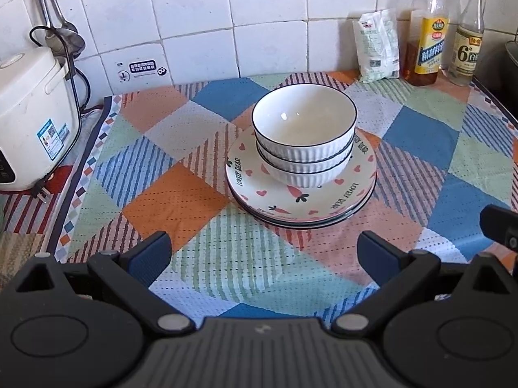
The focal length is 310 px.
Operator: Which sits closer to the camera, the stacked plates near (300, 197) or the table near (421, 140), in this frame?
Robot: The stacked plates, by the look of it.
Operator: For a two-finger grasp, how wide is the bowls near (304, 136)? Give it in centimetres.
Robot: I'd say 11.4 centimetres.
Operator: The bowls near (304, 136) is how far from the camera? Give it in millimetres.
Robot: Somewhere near 366 millimetres.
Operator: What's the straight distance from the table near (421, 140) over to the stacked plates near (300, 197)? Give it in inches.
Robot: roughly 10.1 inches
